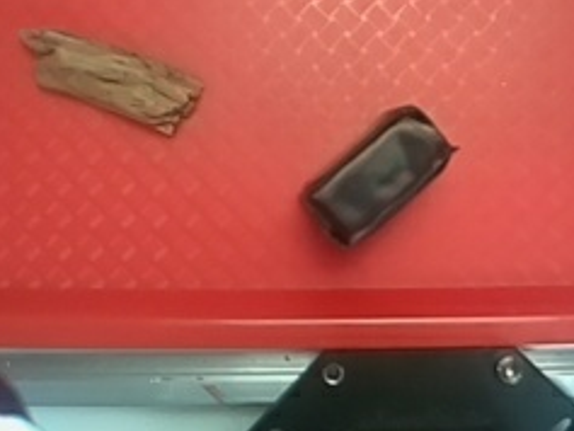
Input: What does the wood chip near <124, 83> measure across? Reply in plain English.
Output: The physical width of the wood chip near <124, 83> comes out to 2.1 cm.
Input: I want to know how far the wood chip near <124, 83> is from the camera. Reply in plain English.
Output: The wood chip near <124, 83> has a depth from the camera of 27.3 cm.
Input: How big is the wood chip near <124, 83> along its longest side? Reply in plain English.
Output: The estimated length of the wood chip near <124, 83> is 6.4 cm.
